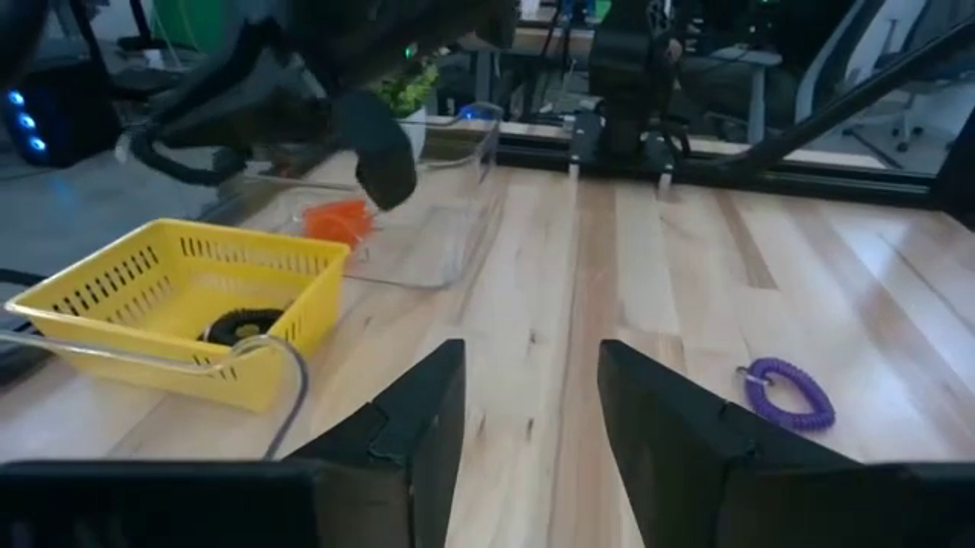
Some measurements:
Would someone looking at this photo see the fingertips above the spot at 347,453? Yes.
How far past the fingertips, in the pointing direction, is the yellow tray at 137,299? 21.0 centimetres along the approach axis.
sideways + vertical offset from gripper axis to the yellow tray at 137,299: Move 25.1 centimetres to the left and 7.0 centimetres down.
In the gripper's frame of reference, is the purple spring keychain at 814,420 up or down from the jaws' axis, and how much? The purple spring keychain at 814,420 is 11.6 centimetres down.
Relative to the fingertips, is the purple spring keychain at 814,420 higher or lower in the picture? In the picture, the purple spring keychain at 814,420 appears lower than the fingertips.
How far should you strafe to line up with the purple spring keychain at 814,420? Probably 17.4 centimetres to the right.
